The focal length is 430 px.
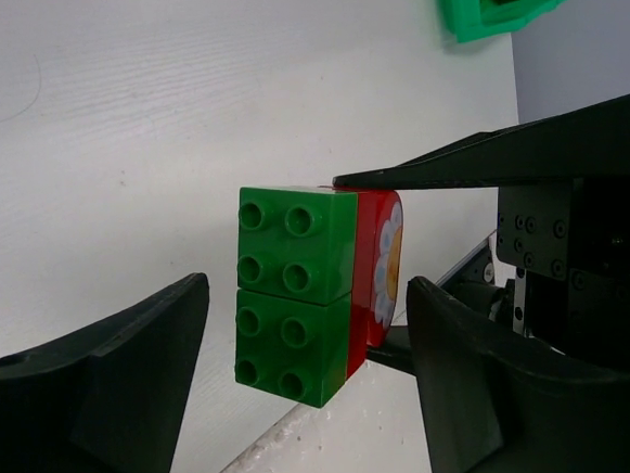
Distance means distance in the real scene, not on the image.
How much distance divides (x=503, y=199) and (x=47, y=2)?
0.28 m

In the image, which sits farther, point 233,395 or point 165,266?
point 233,395

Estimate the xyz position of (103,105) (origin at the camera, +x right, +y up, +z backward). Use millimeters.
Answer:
(-137, 85, -275)

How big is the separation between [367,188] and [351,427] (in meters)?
0.39

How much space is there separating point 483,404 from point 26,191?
0.903 ft

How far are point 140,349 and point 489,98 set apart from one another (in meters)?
0.62

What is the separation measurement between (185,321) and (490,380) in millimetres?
87

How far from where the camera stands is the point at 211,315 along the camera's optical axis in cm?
34.6

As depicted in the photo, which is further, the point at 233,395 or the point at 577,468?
the point at 233,395

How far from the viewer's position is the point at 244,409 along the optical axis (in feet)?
1.25

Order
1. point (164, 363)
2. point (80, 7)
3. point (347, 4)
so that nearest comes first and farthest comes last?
point (164, 363) → point (80, 7) → point (347, 4)

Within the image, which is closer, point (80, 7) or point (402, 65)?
point (80, 7)

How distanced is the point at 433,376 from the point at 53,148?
258 mm

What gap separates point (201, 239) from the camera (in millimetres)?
332

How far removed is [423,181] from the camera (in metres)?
0.15

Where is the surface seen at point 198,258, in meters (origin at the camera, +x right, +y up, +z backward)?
(-0.090, -0.017, -0.333)

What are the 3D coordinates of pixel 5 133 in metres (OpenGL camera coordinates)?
(-0.178, 0.059, -0.244)

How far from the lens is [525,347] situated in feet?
0.28

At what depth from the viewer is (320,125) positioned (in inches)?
15.61

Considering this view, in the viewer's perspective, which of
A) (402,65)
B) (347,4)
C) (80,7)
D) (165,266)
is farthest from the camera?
(402,65)

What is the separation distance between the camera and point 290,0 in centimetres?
35.7

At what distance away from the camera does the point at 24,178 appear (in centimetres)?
25.2

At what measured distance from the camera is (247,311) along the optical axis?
127 mm
